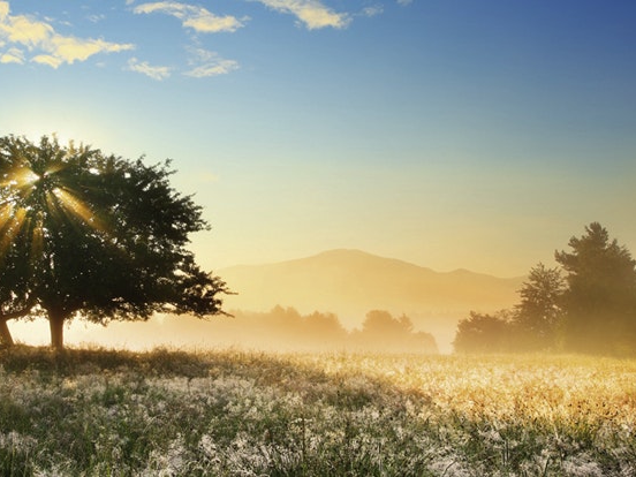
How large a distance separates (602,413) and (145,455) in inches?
272

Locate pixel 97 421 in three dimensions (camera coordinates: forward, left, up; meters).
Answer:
(7.71, 2.95, -2.43)

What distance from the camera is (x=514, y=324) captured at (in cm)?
7097

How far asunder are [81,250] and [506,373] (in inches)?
519

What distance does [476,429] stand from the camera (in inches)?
300

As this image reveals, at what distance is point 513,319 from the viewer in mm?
71612

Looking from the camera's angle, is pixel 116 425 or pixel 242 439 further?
pixel 116 425

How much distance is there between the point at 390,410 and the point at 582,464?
3.32 meters

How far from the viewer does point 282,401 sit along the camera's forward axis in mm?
9904

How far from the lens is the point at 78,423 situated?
7838mm

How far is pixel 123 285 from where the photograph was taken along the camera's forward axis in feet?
60.3

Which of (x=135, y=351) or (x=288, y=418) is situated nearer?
(x=288, y=418)

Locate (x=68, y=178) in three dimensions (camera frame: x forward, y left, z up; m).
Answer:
(19.25, 8.38, 2.02)

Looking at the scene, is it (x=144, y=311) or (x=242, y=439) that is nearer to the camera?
(x=242, y=439)

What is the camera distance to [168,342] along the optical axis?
2214 cm

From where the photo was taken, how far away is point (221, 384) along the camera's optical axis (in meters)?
11.8

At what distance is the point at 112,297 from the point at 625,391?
14184 mm

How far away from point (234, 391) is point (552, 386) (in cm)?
794

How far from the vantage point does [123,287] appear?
60.5ft

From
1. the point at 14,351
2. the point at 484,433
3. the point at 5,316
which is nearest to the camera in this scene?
the point at 484,433

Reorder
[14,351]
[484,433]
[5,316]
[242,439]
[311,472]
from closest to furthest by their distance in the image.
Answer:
[311,472] < [242,439] < [484,433] < [14,351] < [5,316]

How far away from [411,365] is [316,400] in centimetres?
1057

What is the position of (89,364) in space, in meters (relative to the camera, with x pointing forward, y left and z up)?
(15.30, 6.09, -3.35)
